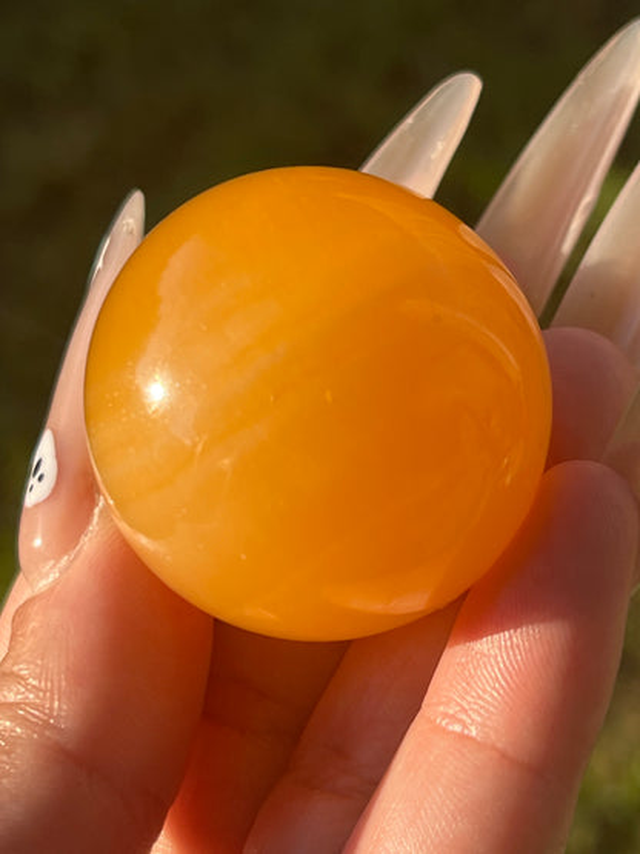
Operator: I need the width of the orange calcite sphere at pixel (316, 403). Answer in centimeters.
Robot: 4.8 centimeters.
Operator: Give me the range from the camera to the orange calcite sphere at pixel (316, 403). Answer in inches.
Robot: 7.5 inches.
